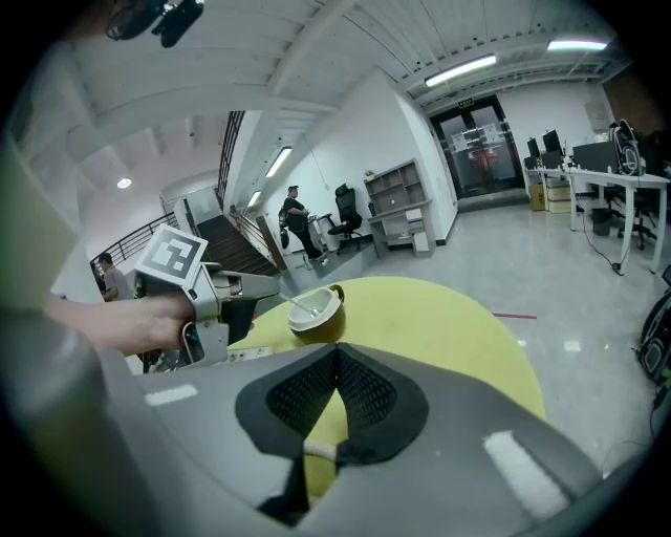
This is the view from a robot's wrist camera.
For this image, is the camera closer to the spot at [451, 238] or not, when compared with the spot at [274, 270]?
Yes
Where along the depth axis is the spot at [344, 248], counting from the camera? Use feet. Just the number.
9.6
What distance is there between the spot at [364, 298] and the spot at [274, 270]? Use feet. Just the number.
10.8
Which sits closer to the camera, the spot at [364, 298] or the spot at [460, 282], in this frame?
spot at [364, 298]
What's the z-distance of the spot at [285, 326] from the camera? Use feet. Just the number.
1.1
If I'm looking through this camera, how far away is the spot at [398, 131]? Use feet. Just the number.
5.6
